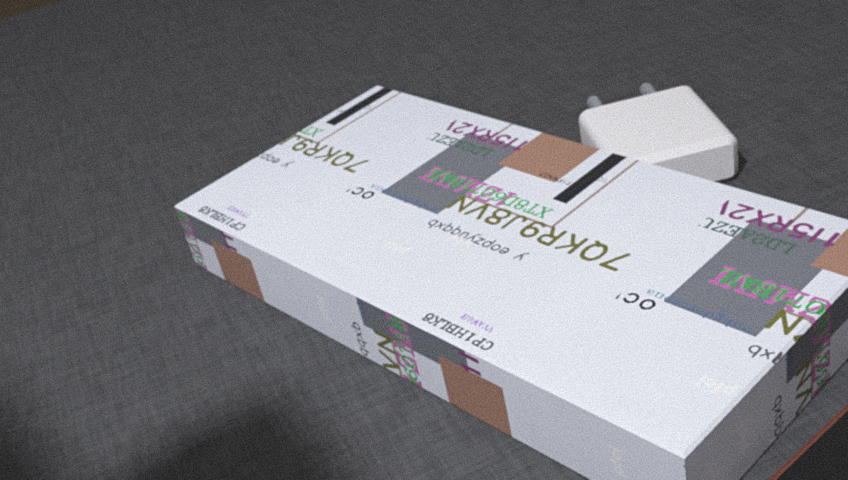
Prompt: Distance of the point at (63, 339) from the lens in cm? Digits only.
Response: 32.7

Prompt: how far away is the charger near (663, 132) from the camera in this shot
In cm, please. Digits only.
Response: 33.0

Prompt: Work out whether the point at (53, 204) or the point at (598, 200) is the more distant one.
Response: point at (53, 204)

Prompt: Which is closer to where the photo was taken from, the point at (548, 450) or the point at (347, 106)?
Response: point at (548, 450)

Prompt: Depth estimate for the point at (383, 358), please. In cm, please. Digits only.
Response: 28.4

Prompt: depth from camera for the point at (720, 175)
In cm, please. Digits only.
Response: 32.6

